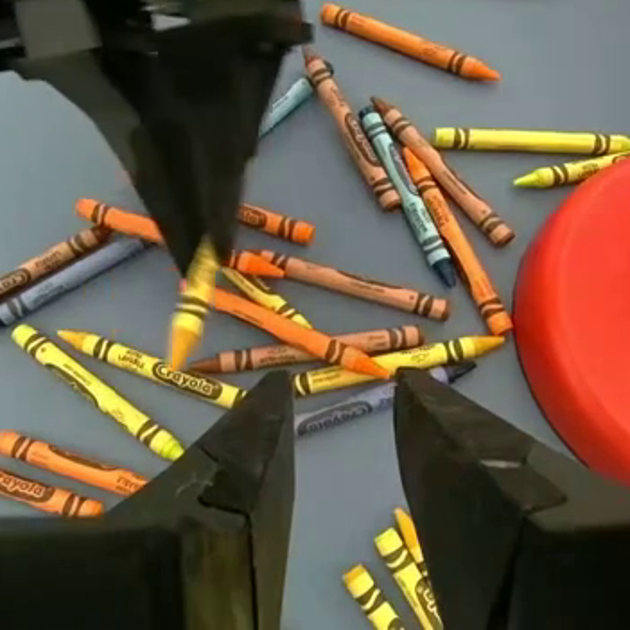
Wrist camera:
Is a small leftward camera yaw a good way to centre the yellow crayon at (29, 340)? Answer: yes
With x set to the blue-grey crayon at (420, 223)'s center column, would img[:, :x] contain the yellow crayon at (29, 340)'s center? Answer: yes
If the blue-grey crayon at (420, 223) is the target, which direction of camera turn would worsen the aim, right or left? Answer: left
